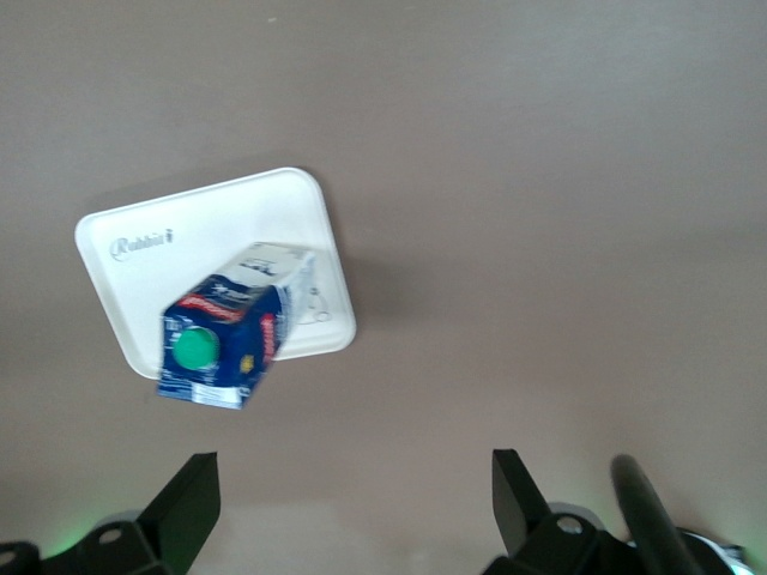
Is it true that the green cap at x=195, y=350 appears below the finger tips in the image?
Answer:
no
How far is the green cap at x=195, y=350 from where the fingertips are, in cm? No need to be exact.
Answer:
23 centimeters
